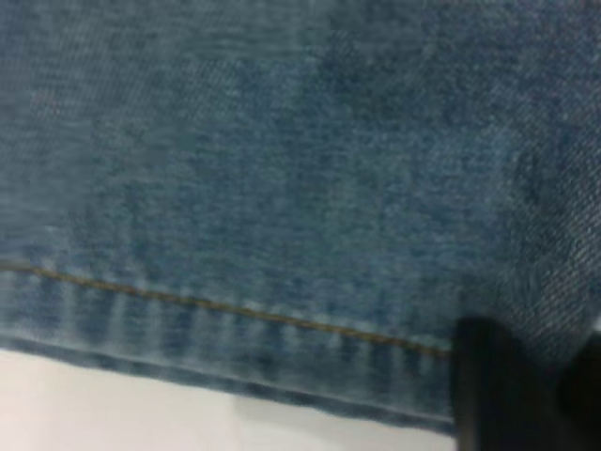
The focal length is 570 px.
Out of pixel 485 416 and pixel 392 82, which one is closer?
pixel 485 416

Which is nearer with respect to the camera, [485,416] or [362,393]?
[485,416]

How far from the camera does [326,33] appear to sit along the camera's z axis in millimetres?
128

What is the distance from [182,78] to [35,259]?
5.9cm

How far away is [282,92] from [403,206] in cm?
3.8

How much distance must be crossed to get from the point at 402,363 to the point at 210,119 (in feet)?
0.24

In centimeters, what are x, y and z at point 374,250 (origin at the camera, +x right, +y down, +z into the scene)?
(1.6, 0.4, 13.4)

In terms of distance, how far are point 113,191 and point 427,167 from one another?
0.251 feet

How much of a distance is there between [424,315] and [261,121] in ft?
0.19

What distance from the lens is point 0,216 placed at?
0.14 meters

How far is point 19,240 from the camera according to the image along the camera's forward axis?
14.6 centimetres

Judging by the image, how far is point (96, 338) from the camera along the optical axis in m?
0.14

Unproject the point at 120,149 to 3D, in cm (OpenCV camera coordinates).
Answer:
(-4.6, -2.0, 14.2)

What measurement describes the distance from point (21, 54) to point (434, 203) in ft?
0.34

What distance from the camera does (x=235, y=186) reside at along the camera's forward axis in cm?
13.8

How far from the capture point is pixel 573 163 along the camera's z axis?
12.0 centimetres

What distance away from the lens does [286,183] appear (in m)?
0.14

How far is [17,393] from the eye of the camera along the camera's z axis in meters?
0.16

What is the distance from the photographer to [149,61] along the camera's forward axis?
0.445 ft

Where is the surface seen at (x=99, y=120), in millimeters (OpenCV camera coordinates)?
(-50, -27, 141)
